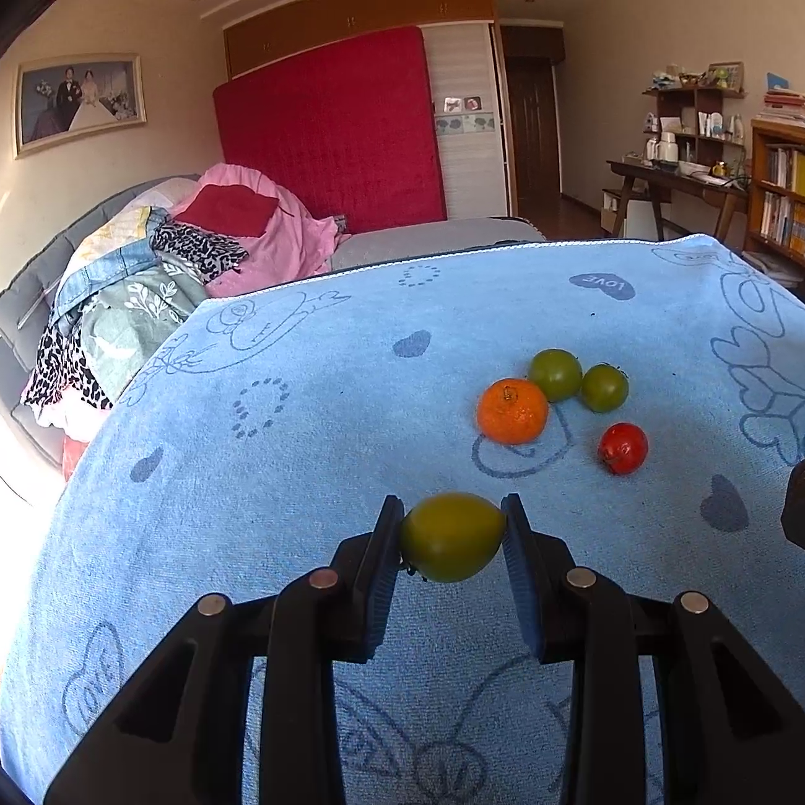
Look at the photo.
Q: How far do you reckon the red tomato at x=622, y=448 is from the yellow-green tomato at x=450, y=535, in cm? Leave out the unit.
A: 11.9
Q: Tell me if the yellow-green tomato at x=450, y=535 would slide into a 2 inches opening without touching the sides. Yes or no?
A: yes
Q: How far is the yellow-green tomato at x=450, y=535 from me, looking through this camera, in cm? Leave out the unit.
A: 10.2
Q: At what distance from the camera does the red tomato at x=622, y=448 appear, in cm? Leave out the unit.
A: 18.1
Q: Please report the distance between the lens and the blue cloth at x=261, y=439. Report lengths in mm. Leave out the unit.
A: 233
